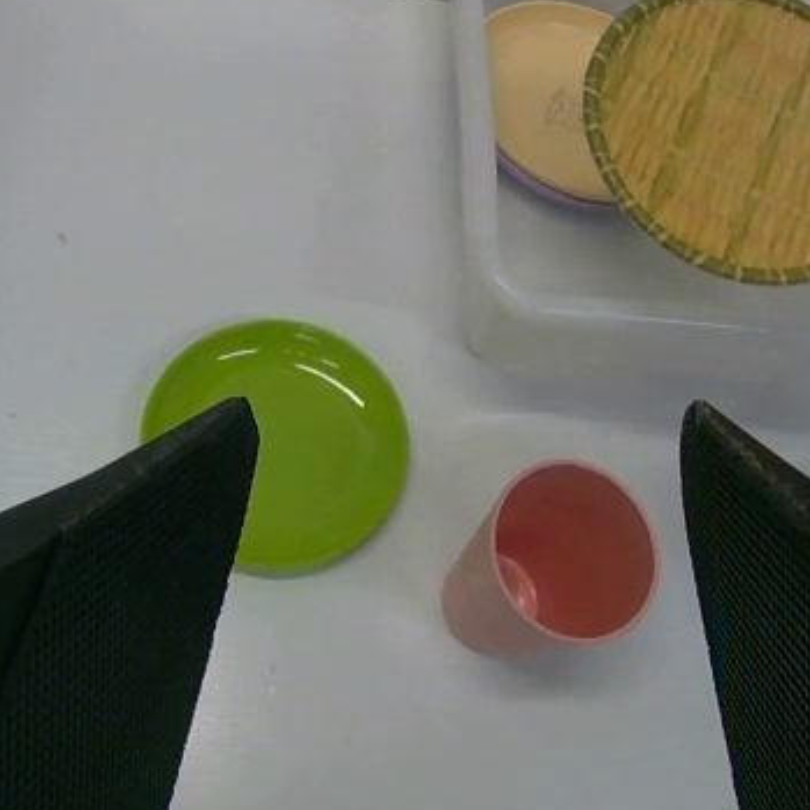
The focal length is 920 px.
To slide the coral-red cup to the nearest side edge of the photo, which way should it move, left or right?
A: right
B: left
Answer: A
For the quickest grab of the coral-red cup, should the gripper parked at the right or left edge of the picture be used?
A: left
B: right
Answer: B
